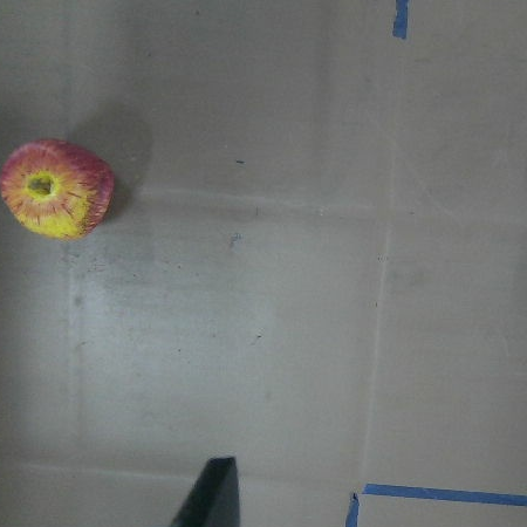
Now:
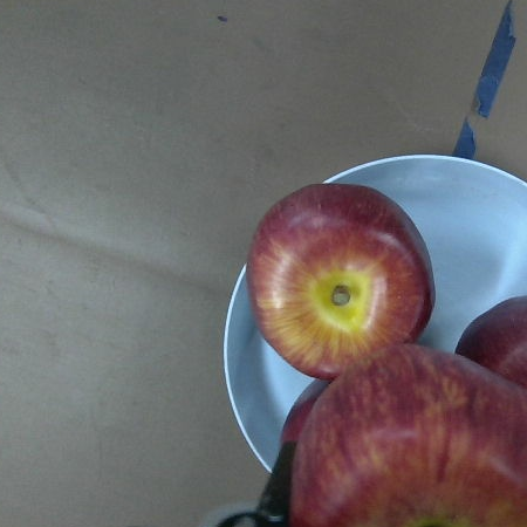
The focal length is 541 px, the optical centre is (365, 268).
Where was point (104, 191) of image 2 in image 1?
[486, 191]
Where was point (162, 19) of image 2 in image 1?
[504, 81]
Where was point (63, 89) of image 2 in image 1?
[452, 137]
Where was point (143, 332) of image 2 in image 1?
[521, 270]
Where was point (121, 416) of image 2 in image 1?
[515, 325]
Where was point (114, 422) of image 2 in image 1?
[511, 330]
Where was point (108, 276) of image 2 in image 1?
[495, 242]
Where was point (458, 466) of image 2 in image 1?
moved
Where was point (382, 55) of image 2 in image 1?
out of view
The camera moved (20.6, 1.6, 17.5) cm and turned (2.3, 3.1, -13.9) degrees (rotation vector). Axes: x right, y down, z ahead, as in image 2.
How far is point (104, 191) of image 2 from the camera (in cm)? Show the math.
Same point in image 1: (486, 191)
Lens distortion: small
With the camera's turn undone = (486, 191) rotated by (-2.3, -3.1, 13.9) degrees = (468, 241)
Shift in x = 468 - 104 = 364 px
Pixels from centre = 468 - 365 = 103 px
Depth = (focal length × move right - pixels from centre × move ahead) / shift = (541 × 20.6 - 103 × 17.5) / 364 = (11144.6 - 1802.5) / 364 = 9342.1 / 364 = 25.7 cm
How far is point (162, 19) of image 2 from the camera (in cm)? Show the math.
Same point in image 1: (504, 81)
Lens distortion: small
With the camera's turn undone = (504, 81) rotated by (-2.3, -3.1, 13.9) degrees = (509, 141)
Shift in x = 509 - 162 = 347 px
Pixels from centre = 509 - 365 = 144 px
Depth = (focal length × move right - pixels from centre × move ahead) / shift = (541 × 20.6 - 144 × 17.5) / 347 = (11144.6 - 2520) / 347 = 8624.6 / 347 = 24.9 cm
